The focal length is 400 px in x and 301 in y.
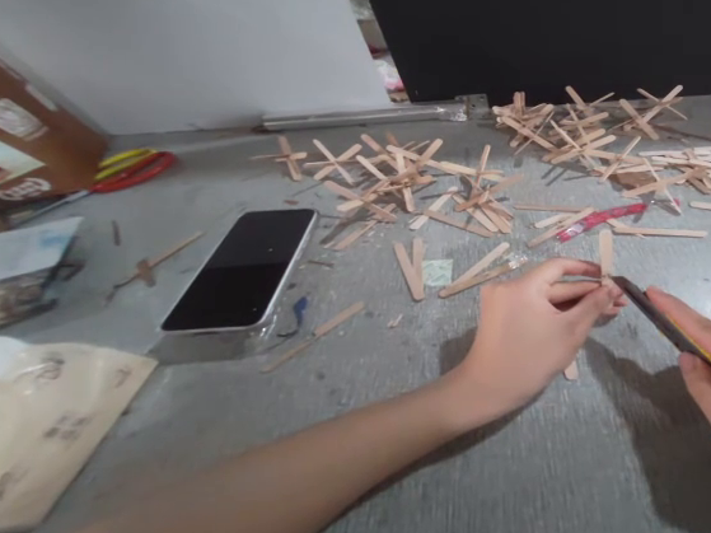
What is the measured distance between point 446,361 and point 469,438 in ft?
0.230

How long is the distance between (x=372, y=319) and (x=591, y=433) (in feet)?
0.677

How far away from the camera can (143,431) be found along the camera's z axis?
16.01 inches

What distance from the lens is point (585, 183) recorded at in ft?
1.306

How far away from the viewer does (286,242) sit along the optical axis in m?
0.436

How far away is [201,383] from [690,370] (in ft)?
1.211

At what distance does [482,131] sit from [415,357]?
41.1 cm

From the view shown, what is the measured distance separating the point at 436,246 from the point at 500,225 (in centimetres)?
7.3

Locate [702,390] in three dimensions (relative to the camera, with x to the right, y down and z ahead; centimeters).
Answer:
(19.1, 10.2, 19.7)

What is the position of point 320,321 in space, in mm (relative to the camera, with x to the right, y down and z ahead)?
(-24, 61, 411)

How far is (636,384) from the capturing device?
266mm

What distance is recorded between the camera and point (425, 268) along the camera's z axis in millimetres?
404

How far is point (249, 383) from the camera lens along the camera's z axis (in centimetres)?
40.1

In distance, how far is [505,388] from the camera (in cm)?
25.7

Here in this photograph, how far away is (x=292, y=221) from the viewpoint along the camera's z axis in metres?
0.453

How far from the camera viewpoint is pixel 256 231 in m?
0.459

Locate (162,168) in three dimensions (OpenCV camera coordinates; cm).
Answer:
(-24.9, -18.8, 68.3)
